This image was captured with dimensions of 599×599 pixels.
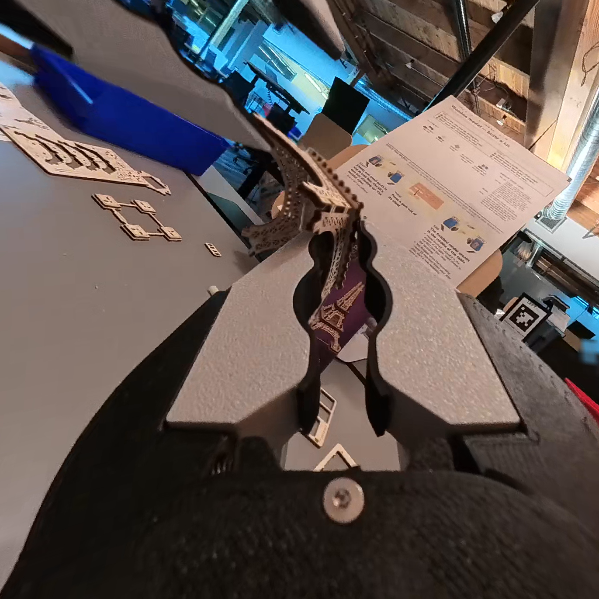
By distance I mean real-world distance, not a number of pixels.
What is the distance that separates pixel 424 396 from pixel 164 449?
47 mm

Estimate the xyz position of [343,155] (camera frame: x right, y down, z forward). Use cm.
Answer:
(8.2, -26.2, 60.2)

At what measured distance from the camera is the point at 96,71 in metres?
0.11

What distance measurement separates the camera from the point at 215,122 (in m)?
0.12

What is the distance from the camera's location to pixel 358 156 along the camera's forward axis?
1.948 ft

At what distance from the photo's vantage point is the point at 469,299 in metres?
0.09

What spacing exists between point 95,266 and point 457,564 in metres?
0.40

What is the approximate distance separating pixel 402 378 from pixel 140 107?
2.255 ft

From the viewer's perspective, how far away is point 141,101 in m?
0.58

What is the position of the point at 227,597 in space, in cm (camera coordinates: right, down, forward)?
(-0.8, 3.4, 4.8)

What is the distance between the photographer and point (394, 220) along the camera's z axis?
1.771ft

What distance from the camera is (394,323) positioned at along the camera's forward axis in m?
0.08

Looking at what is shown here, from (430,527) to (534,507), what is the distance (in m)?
0.01

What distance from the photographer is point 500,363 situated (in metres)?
0.07

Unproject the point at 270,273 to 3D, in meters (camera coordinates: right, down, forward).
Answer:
(-0.008, -0.008, 0.103)

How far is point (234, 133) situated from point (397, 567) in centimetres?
12.9

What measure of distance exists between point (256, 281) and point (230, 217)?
0.67 meters

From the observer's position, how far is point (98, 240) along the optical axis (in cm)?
40.6
